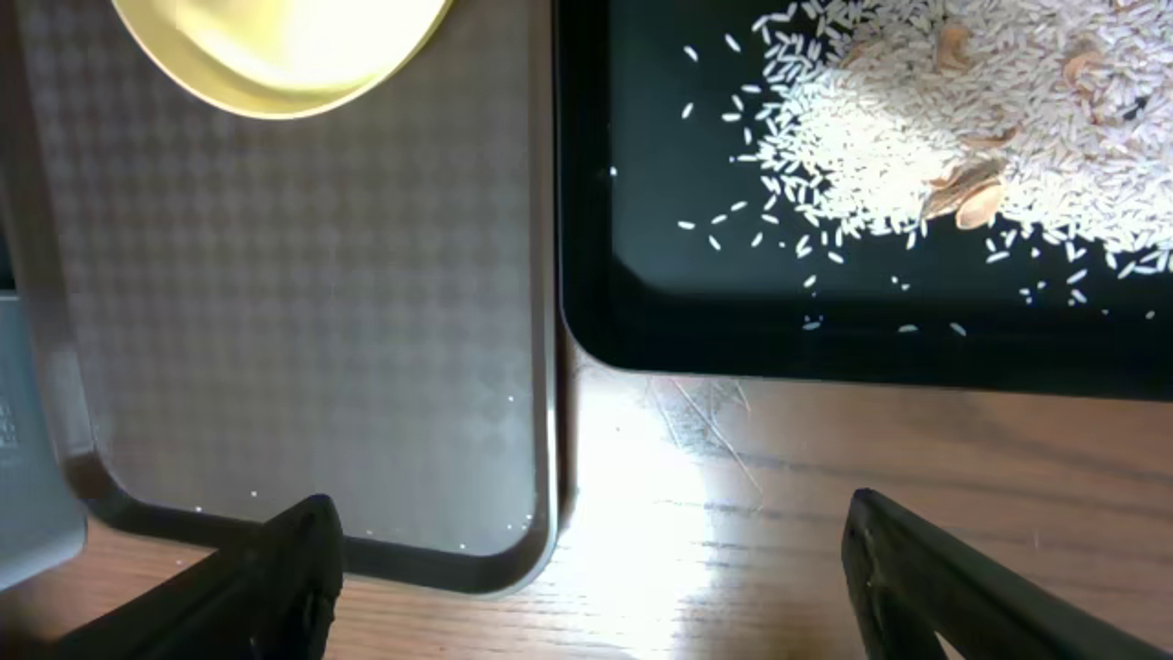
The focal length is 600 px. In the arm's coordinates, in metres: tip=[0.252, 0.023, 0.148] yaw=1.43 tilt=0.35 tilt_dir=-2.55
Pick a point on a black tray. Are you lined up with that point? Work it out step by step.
Black tray: pixel (673, 305)
Spot straight below the gripper: (665, 366)
Offset right in the image ≈ -0.001 m
Offset up in the image ≈ 0.018 m
Image right, in the arm's axes = (cos(yaw), sin(yaw)) = (cos(1.43), sin(1.43)) = (0.140, 0.990)
Image up, in the arm's axes = (-sin(yaw), cos(yaw)) = (-0.990, 0.140)
Move = offset right × image right + offset up × image up = -0.001 × (0.140, 0.990) + 0.018 × (-0.990, 0.140) = (-0.018, 0.002) m
Target = tip + move = (0.252, 0.023) + (-0.018, 0.002) = (0.234, 0.025) m
Length of the move = √((-0.018)² + 0.002²) = 0.018 m
Lined up (within 0.02 m)? 0.018 < 0.02, so yes
